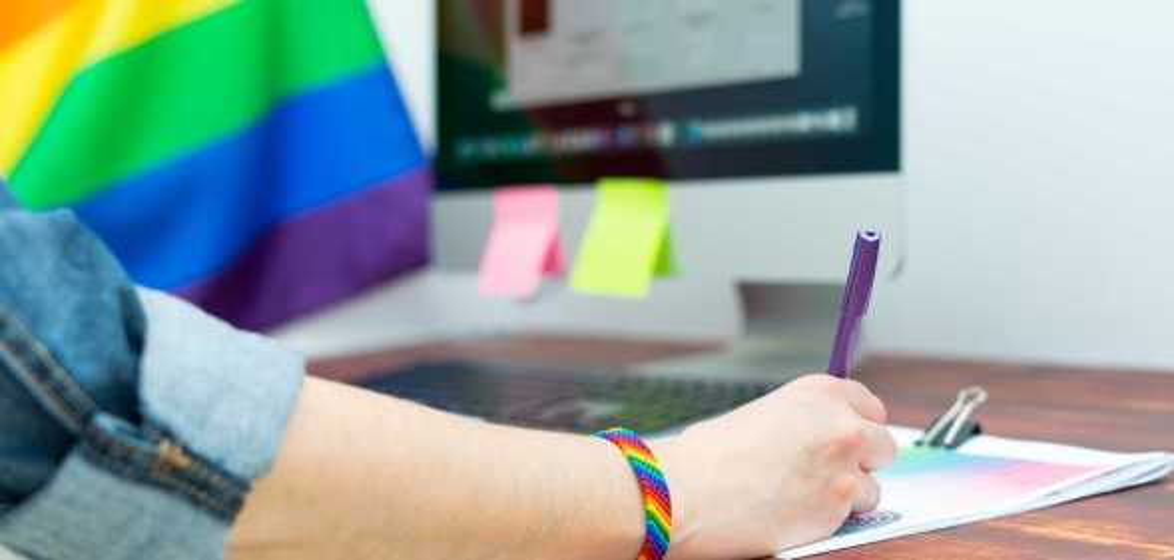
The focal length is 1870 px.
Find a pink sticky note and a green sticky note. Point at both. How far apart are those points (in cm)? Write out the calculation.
Pink sticky note: pixel (521, 244), depth ≈ 134.4 cm
Green sticky note: pixel (624, 240), depth ≈ 125.4 cm
Difference across the image ≈ 7.3 cm
Depth difference = 134.4 − 125.4 = 9.0 cm
Straight-line distance = √(difference across the image² + depth difference²) = √(7.3² + 9.0²) = 11.6 cm
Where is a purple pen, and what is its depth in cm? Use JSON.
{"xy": [854, 301], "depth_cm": 88.9}
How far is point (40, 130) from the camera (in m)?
1.355
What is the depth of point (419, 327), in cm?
166.5
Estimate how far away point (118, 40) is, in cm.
138.6
